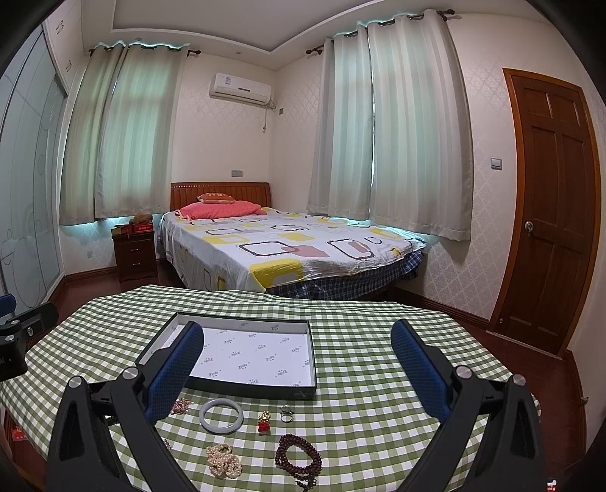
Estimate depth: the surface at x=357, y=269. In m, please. Maybe 1.13 metres.
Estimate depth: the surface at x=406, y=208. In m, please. Maybe 1.64 metres.
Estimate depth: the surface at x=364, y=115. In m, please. Maybe 1.76 metres.
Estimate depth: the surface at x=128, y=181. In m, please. Maybe 1.94 metres.
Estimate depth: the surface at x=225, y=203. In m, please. Maybe 2.42 metres.
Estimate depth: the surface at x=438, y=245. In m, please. Maybe 1.57 metres.
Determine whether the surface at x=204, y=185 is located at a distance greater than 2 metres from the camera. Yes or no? Yes
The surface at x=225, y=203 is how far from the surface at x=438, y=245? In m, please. Just about 2.13 metres.
